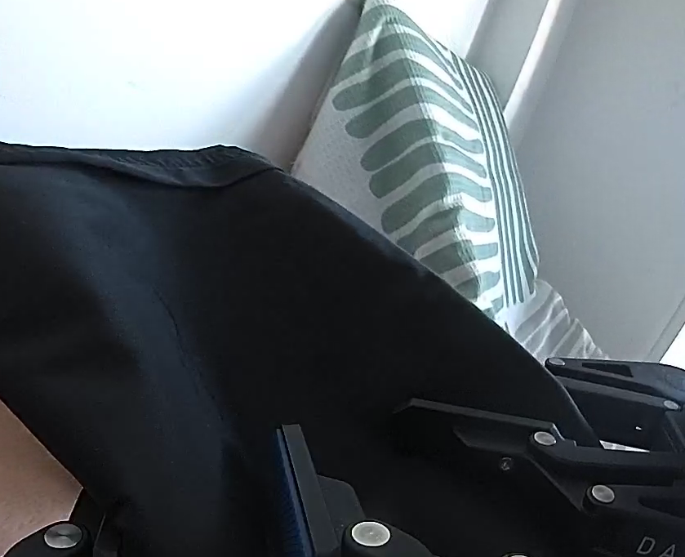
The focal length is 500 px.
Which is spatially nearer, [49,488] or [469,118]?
[49,488]

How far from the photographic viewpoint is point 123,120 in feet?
1.508

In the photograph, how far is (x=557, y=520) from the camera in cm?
11.5

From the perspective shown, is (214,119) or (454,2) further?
(454,2)

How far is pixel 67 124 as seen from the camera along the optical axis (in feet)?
1.332

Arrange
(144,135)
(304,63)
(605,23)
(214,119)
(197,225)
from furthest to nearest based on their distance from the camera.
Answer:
(605,23) > (304,63) > (214,119) > (144,135) > (197,225)

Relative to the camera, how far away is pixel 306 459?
0.347 ft

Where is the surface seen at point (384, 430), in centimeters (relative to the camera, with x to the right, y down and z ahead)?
(1.4, 4.7, 15.3)

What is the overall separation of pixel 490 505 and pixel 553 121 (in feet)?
4.488

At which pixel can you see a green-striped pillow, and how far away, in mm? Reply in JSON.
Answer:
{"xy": [425, 144], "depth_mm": 649}

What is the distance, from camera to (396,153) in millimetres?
661

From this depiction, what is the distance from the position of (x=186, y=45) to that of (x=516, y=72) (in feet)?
2.795

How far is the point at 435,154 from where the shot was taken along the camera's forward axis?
0.647 m

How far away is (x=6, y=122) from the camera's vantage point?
34.8cm

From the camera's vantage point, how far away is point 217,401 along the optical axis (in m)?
0.133

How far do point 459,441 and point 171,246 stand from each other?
0.355 feet

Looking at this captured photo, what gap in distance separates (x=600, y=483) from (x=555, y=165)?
1.339m

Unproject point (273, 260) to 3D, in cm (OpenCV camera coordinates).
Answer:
(-2.4, -0.6, 17.2)
